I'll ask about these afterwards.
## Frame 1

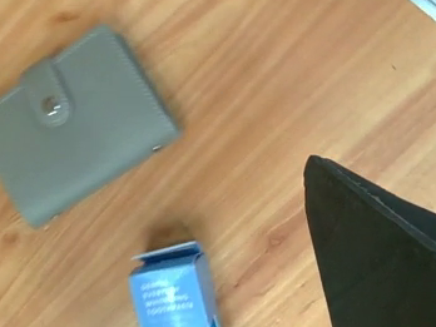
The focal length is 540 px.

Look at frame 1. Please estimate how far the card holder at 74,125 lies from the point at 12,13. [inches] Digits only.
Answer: 3.6
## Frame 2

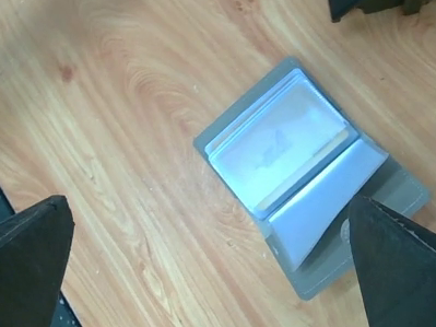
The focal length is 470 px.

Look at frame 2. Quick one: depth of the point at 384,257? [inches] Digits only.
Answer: 4.6
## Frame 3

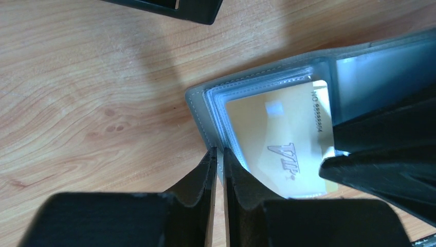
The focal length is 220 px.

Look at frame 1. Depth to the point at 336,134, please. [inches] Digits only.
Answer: 12.1
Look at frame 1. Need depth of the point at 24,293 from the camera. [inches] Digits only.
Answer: 12.8
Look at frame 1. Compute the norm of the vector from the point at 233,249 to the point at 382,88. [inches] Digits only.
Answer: 4.8
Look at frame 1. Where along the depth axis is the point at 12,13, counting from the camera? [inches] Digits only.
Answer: 12.6
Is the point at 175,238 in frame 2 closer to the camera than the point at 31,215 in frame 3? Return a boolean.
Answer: false
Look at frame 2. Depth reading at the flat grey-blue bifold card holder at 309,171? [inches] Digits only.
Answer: 13.4
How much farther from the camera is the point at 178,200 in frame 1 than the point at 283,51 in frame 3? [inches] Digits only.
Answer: 7.2
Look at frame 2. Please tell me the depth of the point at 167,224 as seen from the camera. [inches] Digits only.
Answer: 15.0
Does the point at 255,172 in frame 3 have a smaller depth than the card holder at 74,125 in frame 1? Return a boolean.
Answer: true
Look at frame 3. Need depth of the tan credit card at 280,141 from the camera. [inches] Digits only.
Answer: 5.2
